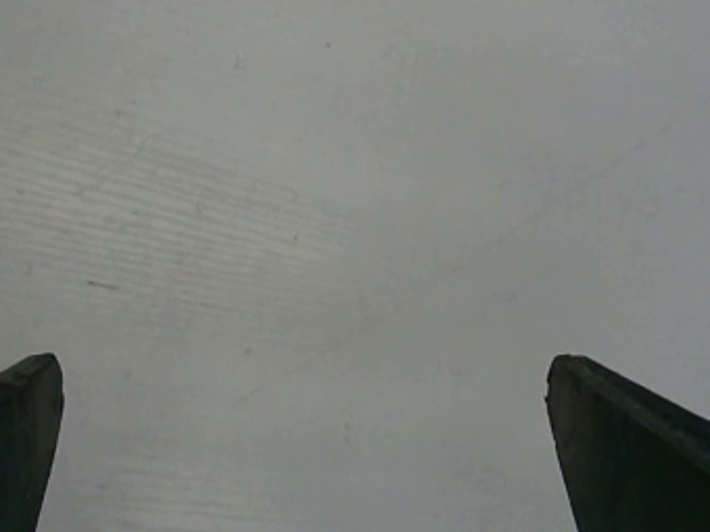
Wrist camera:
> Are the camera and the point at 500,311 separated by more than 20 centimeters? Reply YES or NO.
YES
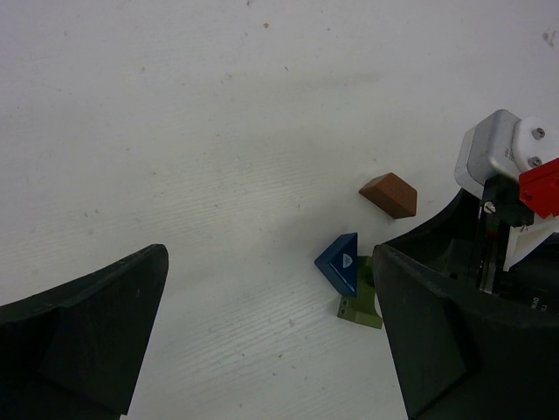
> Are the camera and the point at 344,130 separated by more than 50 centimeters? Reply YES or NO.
NO
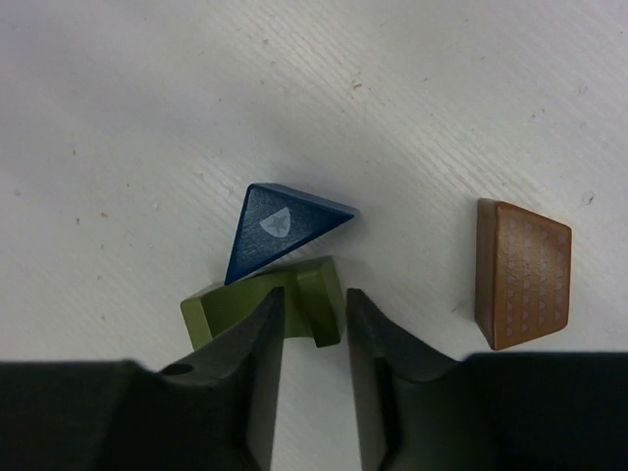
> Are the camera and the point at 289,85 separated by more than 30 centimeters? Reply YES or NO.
NO
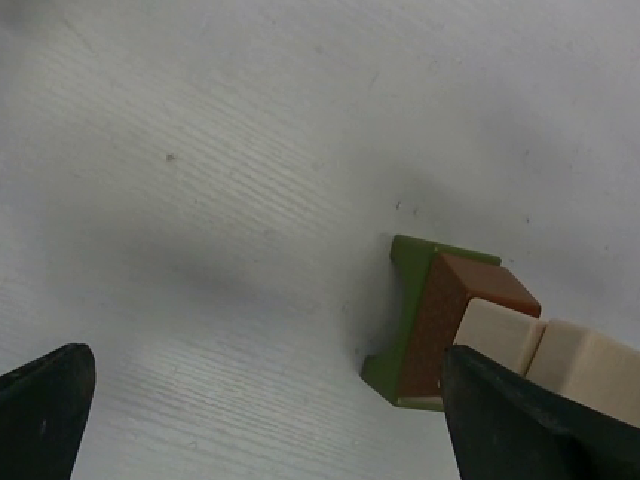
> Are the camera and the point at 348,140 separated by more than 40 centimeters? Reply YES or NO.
NO
